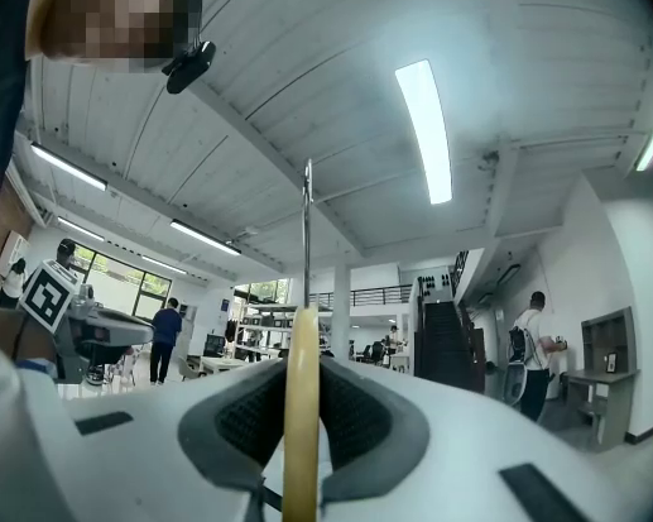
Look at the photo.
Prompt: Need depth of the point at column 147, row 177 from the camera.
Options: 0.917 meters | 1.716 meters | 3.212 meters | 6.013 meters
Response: 1.716 meters

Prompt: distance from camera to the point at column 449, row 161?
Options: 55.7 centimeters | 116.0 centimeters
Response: 116.0 centimeters

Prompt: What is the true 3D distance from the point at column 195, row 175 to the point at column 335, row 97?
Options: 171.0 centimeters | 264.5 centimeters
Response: 171.0 centimeters

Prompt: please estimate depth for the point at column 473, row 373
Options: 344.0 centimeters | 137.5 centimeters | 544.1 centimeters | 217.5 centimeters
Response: 344.0 centimeters

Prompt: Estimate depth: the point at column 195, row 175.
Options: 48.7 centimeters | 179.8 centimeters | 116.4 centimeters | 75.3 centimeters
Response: 179.8 centimeters

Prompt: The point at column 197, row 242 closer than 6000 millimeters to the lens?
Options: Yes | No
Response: Yes

